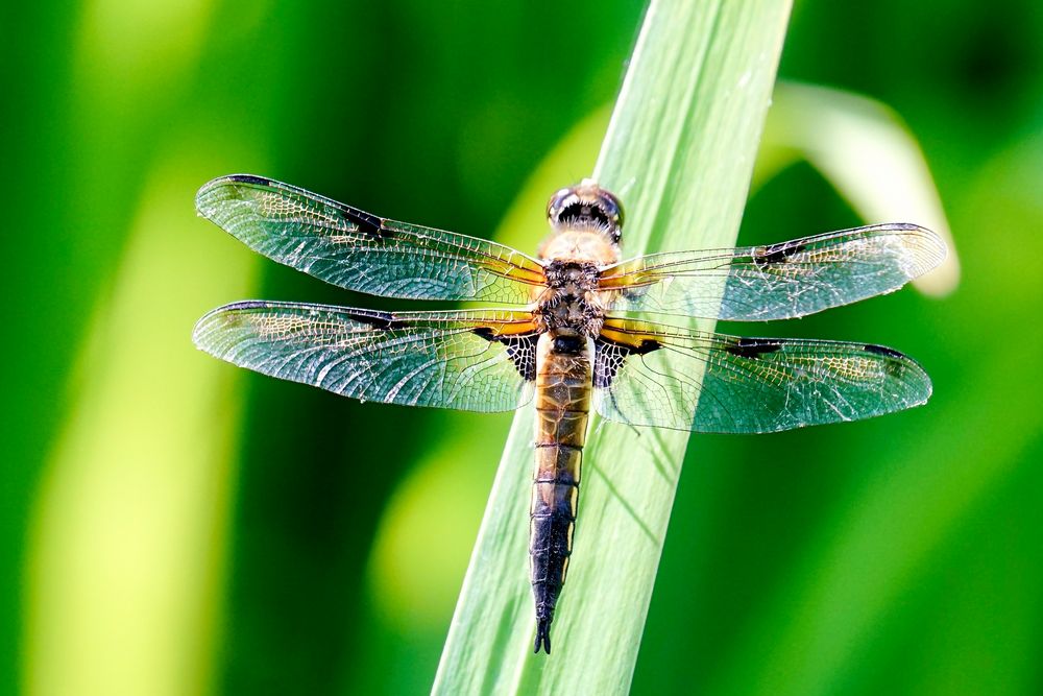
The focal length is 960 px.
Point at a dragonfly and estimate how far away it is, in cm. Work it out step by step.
Location: (563, 331)
Endpoints: (214, 310), (928, 378)
Apparent span = √((928 − 214)² + (378 − 310)²) = 717 px
Real span ≈ 6.9 cm
Distance from the camera = focal length × real span ÷ apparent span = 960 × 6.9 ÷ 717 = 9.2 cm
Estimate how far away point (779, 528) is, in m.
0.101
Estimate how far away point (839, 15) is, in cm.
11.2
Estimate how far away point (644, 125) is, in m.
0.084
